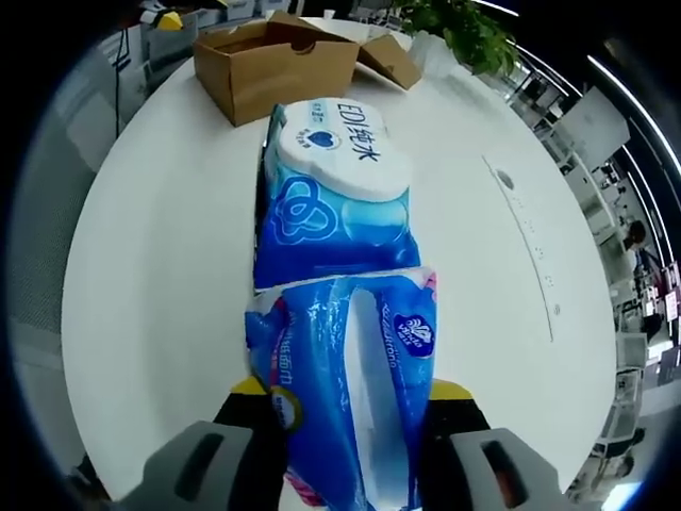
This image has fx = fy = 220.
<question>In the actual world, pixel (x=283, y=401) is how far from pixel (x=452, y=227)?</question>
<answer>7.9 inches</answer>
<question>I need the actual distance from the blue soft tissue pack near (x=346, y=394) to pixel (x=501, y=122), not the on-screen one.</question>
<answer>28.1 inches</answer>
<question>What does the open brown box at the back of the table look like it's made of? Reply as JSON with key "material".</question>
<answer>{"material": "cardboard"}</answer>
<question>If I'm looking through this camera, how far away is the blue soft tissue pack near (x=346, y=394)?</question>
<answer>2.7 inches</answer>
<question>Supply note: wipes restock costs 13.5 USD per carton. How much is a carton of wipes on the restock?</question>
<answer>A carton costs 13.5 USD.</answer>
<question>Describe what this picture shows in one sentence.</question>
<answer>A gripper with yellow-tipped fingers holds a blue plastic pack over a white table, with another blue pack, an open brown box and a green plant further back in an office-like space.</answer>
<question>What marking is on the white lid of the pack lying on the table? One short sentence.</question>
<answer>It has the text "EDI纯水" and a small blue emblem with a heart on it.</answer>
